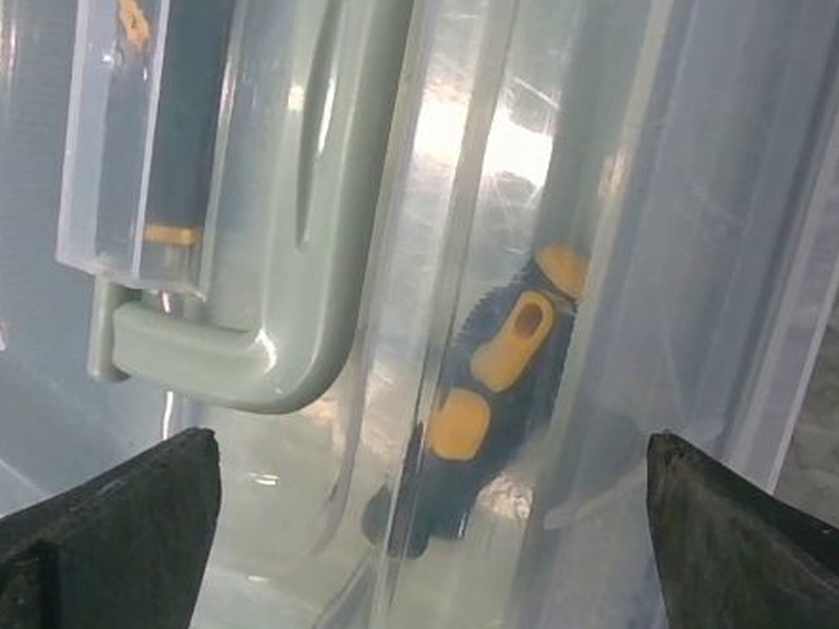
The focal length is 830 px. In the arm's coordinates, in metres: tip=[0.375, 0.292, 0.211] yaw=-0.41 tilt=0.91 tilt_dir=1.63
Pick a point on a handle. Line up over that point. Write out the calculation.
Handle: pixel (264, 367)
Where the gripper would land: (705, 353)
Offset right in the picture ≈ -0.023 m
Offset up in the picture ≈ 0.015 m
Picture right, in the arm's axes = (cos(yaw), sin(yaw)) = (cos(-0.41), sin(-0.41)) = (0.917, -0.399)
Picture up, in the arm's axes = (-sin(yaw), cos(yaw)) = (0.399, 0.917)
Move = offset right × picture right + offset up × picture up = -0.023 × (0.917, -0.399) + 0.015 × (0.399, 0.917) = (-0.015, 0.023) m
Goal = tip + move = (0.375, 0.292) + (-0.015, 0.023) = (0.360, 0.315) m
Distance to move = √((-0.015)² + 0.023²) = 0.027 m
Lined up before moving (within 0.02 m)? 0.027 ≥ 0.02, so no
